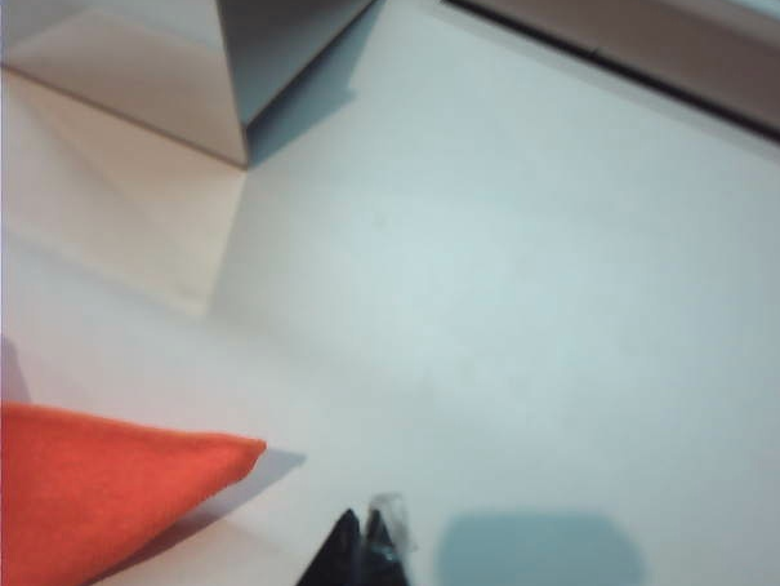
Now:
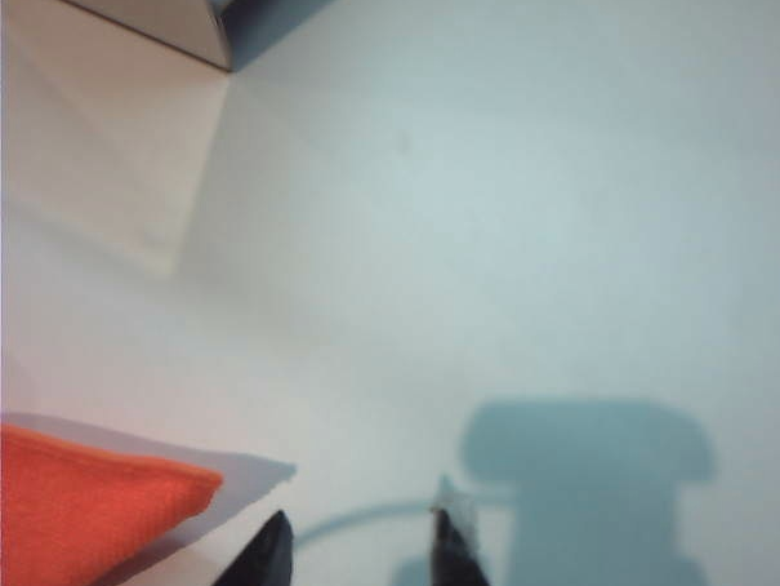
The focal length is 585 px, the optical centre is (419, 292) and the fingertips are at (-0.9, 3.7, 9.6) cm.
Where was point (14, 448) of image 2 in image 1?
[100, 432]
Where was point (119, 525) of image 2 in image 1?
[187, 485]
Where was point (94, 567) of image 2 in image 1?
[166, 517]
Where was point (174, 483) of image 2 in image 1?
[230, 450]
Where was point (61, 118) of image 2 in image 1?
[107, 199]
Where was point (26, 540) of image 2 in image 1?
[109, 502]
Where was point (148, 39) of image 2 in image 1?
[179, 142]
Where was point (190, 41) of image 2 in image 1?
[216, 145]
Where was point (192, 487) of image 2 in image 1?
[243, 453]
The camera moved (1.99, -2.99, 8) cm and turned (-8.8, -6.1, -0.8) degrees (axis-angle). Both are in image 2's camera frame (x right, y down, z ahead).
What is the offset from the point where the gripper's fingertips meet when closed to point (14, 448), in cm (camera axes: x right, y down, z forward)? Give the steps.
In image 1: (100, 432)
Lens distortion: small
With the camera's turn undone = (100, 432) rotated by (8.8, 6.1, 0.8) degrees = (182, 331)
Shift in x = 182 - 14 = 168 px
Pixels from centre = 182 - 419 = -237 px
Depth = (focal length * move right - pixels from centre * move ahead) / shift = (585 * 1.99 - (-237) * 8) / 168 = (1164.15 - (-1896)) / 168 = 3060.15 / 168 = 18.2 cm
Right of the camera = (x - centre x) * depth / focal length = (14 - 419) * 18.2 / 585 = -12.6 cm
Down from the camera = (y - centre y) * depth / focal length = (448 - 292) * 18.2 / 585 = 4.9 cm
From the fingertips = (right, down, depth) - fingertips = (-12.6, 4.9, 18.2) - (-0.9, 3.7, 9.6) = (-11.7, 1.2, 8.6) cm
Is that point where the fingertips would close? no
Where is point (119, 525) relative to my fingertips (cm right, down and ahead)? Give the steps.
In image 1: (187, 485)
Lens distortion: small
With the camera's turn undone = (187, 485) rotated by (8.8, 6.1, 0.8) degrees = (262, 382)
Shift in x = 262 - 119 = 143 px
Pixels from centre = 262 - 419 = -157 px
Depth = (focal length * move right - pixels from centre * move ahead) / shift = (585 * 1.99 - (-157) * 8) / 143 = (1164.15 - (-1256)) / 143 = 2420.15 / 143 = 16.9 cm
Right of the camera = (x - centre x) * depth / focal length = (119 - 419) * 16.9 / 585 = -8.7 cm
Down from the camera = (y - centre y) * depth / focal length = (525 - 292) * 16.9 / 585 = 6.7 cm
From the fingertips = (right, down, depth) - fingertips = (-8.7, 6.7, 16.9) - (-0.9, 3.7, 9.6) = (-7.8, 3.0, 7.3) cm
Is that point where the fingertips would close? no
